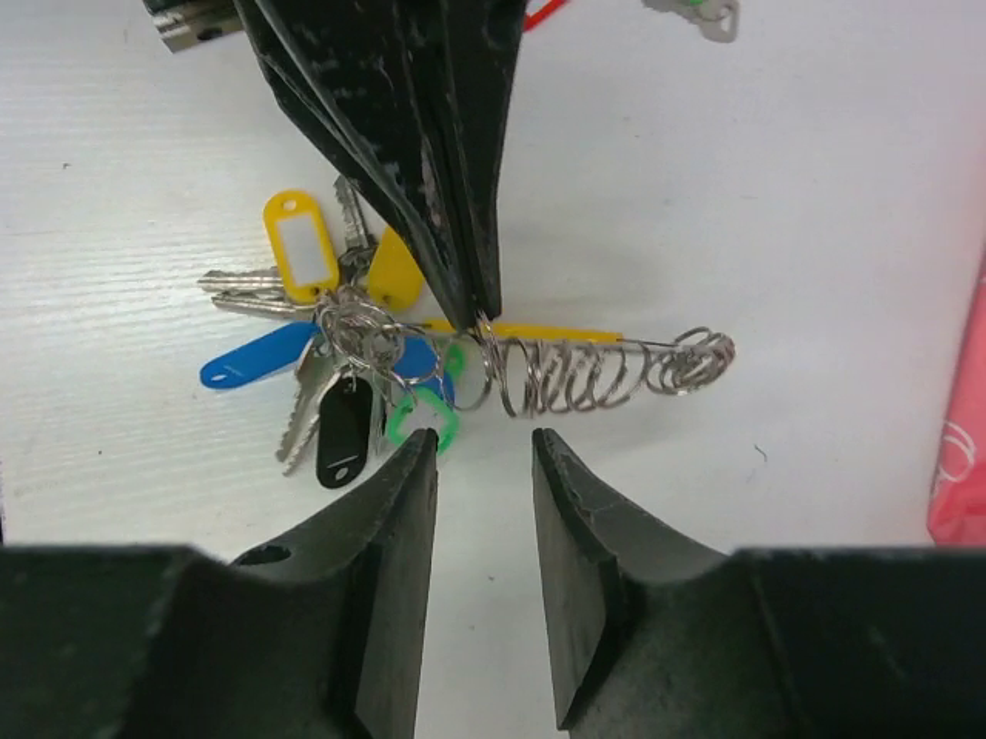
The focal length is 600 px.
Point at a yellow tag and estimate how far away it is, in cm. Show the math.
Pixel: (293, 216)
Edges: (284, 191), (317, 295)
Size in pixels = sqrt((317 - 284)^2 + (295 - 191)^2) = 109 px
Real size: about 4.5 cm
Depth = focal length * real size / size in pixels = 600 * 4.5 / 109 = 24.8 cm
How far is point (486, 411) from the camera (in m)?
0.250
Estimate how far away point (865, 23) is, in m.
0.311
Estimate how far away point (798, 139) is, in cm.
29.6
